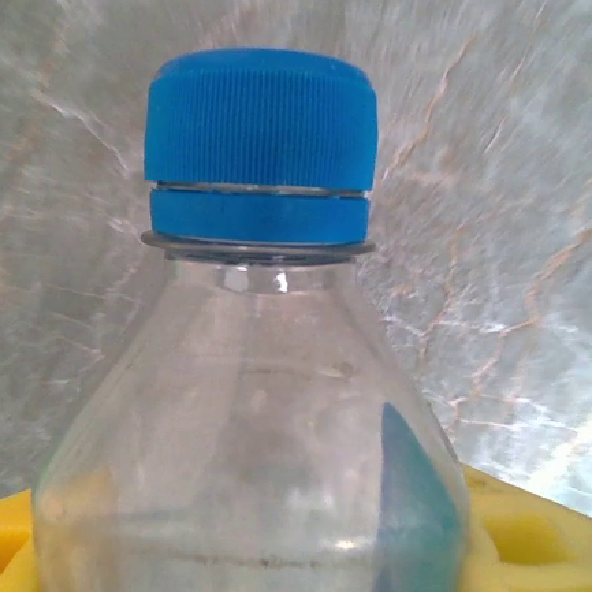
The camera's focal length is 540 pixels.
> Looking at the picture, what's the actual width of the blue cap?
around 3.3 cm
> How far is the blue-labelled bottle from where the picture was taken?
around 5.9 cm
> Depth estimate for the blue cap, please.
around 6.7 cm
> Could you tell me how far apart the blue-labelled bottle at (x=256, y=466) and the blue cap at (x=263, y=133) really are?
around 4.0 cm
